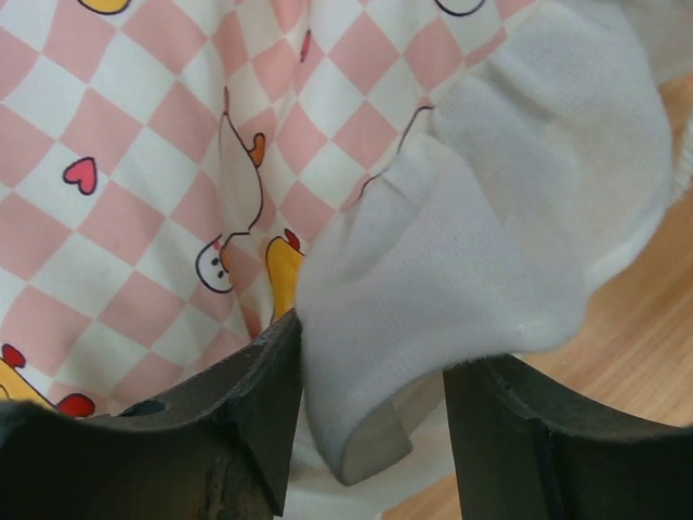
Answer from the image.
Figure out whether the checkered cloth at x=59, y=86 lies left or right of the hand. left
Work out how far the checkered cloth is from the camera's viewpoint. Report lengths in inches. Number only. 4.5
